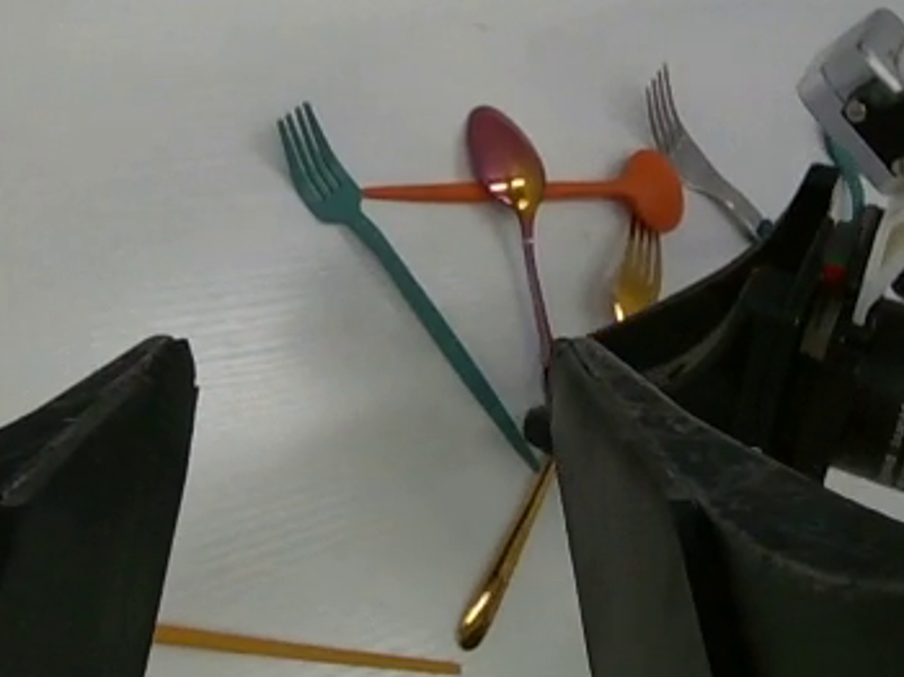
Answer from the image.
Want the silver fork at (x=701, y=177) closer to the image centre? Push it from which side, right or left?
Right
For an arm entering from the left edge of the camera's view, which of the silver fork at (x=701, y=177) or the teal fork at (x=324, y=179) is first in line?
The teal fork
